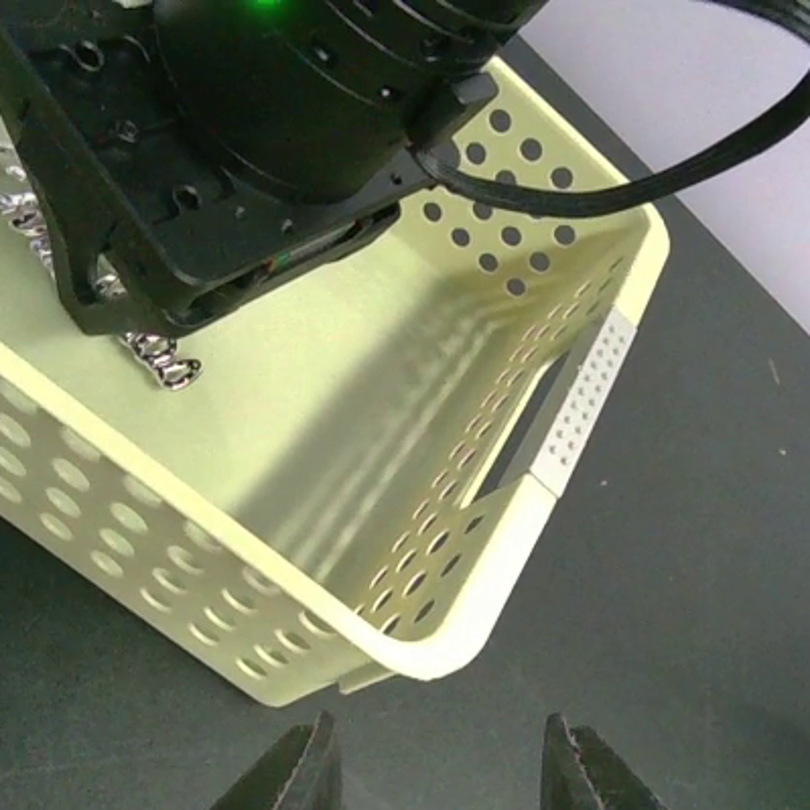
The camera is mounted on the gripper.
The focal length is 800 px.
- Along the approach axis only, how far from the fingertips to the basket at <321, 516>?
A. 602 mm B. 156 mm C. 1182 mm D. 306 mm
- B. 156 mm
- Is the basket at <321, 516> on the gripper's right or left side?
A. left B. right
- A. left
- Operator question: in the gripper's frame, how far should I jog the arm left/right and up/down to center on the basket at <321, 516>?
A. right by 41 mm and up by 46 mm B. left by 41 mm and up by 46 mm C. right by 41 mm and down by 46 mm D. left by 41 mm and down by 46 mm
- D. left by 41 mm and down by 46 mm
